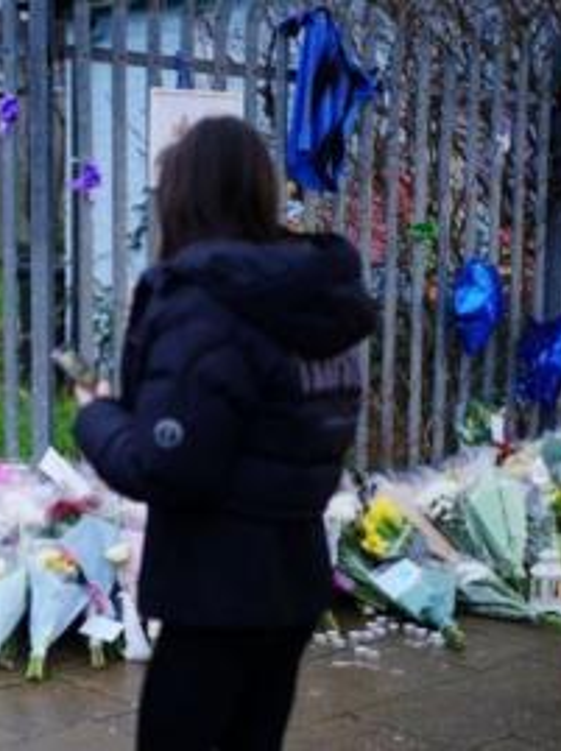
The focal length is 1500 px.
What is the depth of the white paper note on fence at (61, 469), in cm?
551.2
